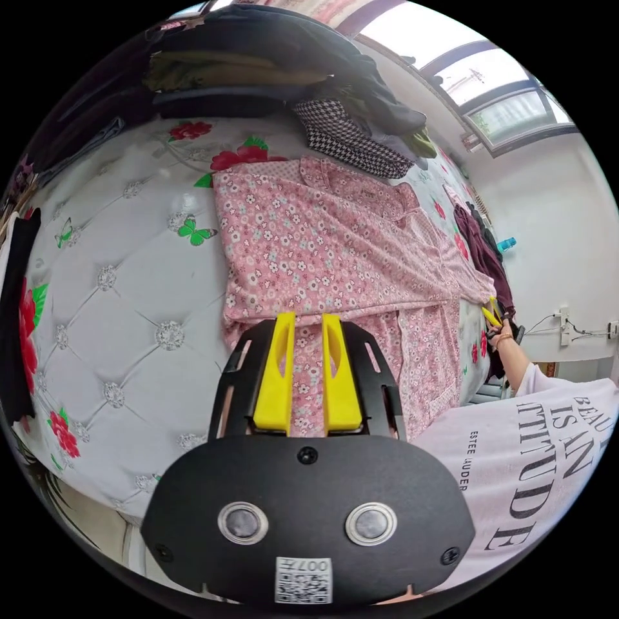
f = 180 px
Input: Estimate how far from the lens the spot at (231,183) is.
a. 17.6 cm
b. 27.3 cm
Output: a.
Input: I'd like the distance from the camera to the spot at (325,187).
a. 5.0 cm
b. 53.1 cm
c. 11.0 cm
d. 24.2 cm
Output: d.
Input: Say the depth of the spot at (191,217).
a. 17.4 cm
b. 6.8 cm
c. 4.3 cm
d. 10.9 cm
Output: a.
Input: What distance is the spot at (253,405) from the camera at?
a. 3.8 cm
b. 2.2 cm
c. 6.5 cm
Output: c.
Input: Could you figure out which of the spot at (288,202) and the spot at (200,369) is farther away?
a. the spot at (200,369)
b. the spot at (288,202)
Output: b.
